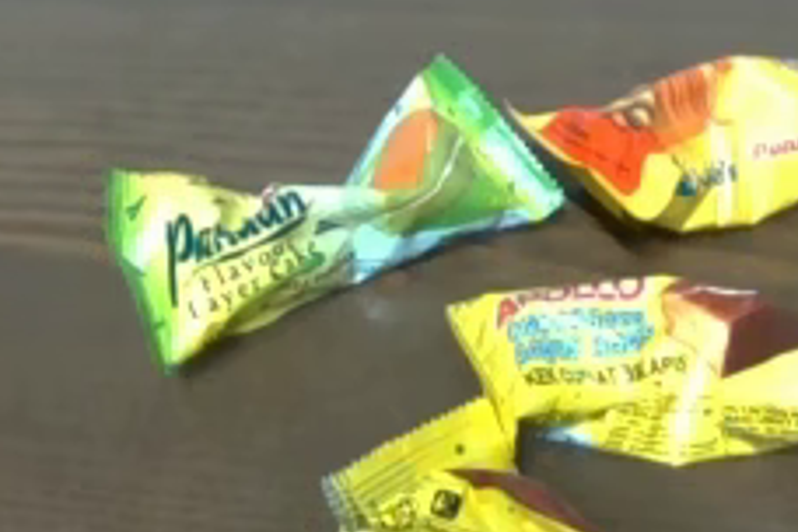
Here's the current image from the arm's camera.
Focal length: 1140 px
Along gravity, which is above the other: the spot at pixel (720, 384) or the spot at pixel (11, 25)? spot at pixel (720, 384)
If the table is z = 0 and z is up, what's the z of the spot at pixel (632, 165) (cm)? 2.7
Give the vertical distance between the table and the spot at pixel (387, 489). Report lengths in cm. 3.2
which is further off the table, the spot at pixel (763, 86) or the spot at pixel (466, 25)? spot at pixel (763, 86)
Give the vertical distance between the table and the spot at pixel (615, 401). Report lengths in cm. 1.7
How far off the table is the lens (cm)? 22.4
